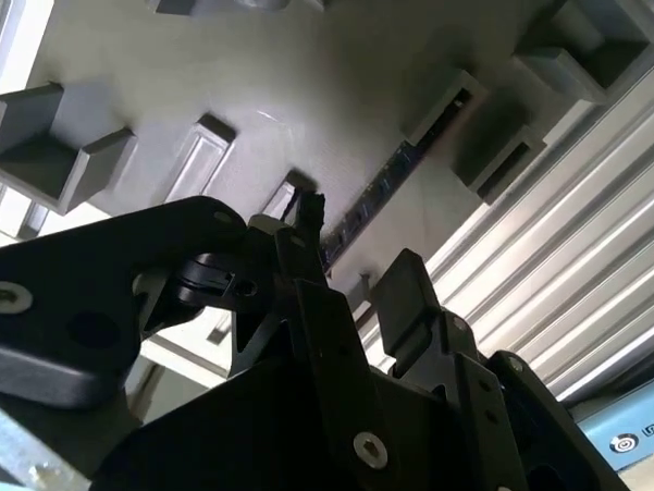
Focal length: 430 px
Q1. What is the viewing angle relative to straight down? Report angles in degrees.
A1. Approximately 27 degrees

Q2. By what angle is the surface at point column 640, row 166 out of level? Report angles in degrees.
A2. Approximately 1 degree

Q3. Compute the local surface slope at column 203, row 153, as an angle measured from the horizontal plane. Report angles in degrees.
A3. Approximately 7 degrees

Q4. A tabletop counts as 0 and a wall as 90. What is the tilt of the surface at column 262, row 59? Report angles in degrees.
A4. Approximately 0 degrees

